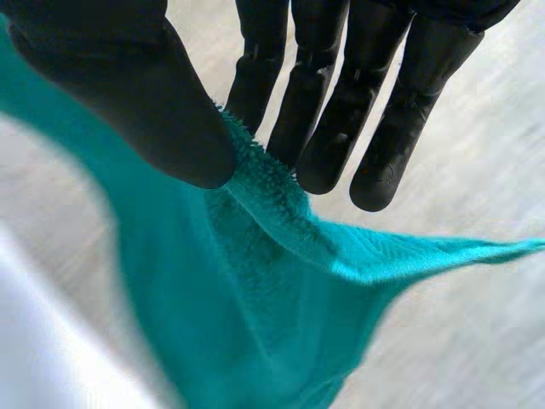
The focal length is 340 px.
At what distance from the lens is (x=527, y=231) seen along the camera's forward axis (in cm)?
59.7

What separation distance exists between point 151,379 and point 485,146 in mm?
758

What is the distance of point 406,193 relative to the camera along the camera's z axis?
2.053ft

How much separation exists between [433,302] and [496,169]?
279 mm

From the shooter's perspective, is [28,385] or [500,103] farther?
[500,103]

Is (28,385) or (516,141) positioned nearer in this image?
(28,385)

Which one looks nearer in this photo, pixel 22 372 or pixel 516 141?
pixel 22 372

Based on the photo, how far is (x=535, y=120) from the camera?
0.633 meters

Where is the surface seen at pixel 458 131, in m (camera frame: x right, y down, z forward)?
(0.364, -0.135, 0.641)

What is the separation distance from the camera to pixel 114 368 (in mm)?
582

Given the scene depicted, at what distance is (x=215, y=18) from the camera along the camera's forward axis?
717 mm

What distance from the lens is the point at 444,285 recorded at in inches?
23.16

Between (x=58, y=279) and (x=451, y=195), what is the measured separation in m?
0.766

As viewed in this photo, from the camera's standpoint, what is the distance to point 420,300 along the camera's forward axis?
23.16 inches

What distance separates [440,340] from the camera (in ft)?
1.896

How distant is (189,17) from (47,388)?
0.720 metres

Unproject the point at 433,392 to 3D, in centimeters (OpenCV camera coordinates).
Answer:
(27.9, 32.5, 56.7)

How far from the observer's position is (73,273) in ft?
2.108

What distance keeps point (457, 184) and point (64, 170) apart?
2.532 feet

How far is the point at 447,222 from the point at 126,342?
2.071ft

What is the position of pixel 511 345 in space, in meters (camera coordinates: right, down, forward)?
(0.412, 0.245, 0.566)
